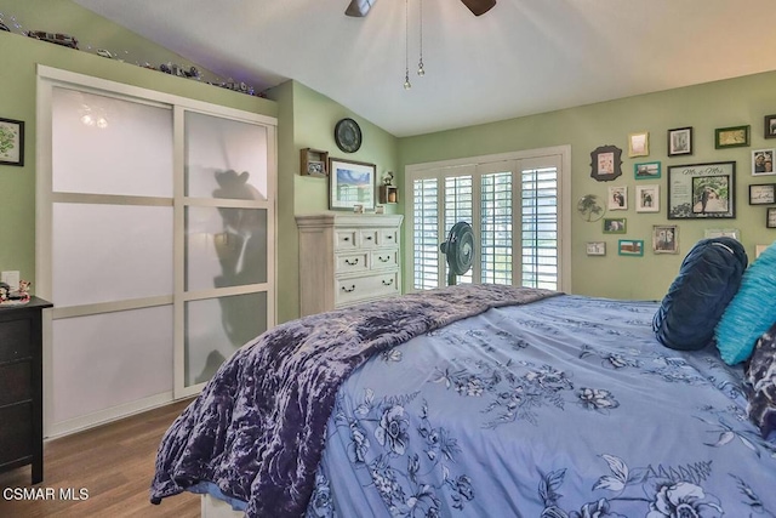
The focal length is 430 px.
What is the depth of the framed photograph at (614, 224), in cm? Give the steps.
Edge pixels: (602, 226), (626, 226)
Physical span ≈ 18.9 cm
Apparent span = 626 - 602 = 24 px
Depth = focal length · physical span / apparent span = 430 · 18.9 / 24 = 338.6 cm
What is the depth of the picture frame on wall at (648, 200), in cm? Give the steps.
Edge pixels: (647, 184), (647, 212)
Physical span ≈ 21.0 cm
Apparent span = 212 - 184 = 28 px
Depth = focal length · physical span / apparent span = 430 · 21.0 / 28 = 322.5 cm
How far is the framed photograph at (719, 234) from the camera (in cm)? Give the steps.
Edge pixels: (704, 232), (740, 235)
Physical span ≈ 24.7 cm
Apparent span = √((740 - 704)² + (235 - 232)²) = 36 px
Depth = focal length · physical span / apparent span = 430 · 24.7 / 36 = 295.0 cm
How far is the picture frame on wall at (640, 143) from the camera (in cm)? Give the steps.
Edge pixels: (638, 132), (638, 157)
Physical span ≈ 18.6 cm
Apparent span = 157 - 132 = 25 px
Depth = focal length · physical span / apparent span = 430 · 18.6 / 25 = 319.9 cm
